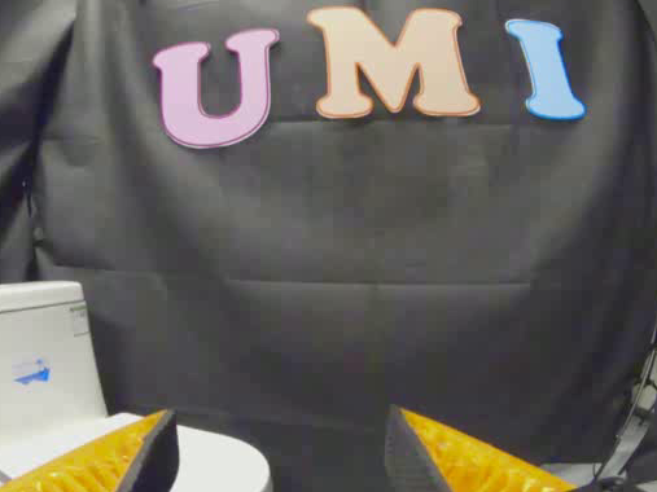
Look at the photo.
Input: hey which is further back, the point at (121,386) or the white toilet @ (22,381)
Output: The point at (121,386).
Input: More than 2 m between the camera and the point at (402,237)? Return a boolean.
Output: False
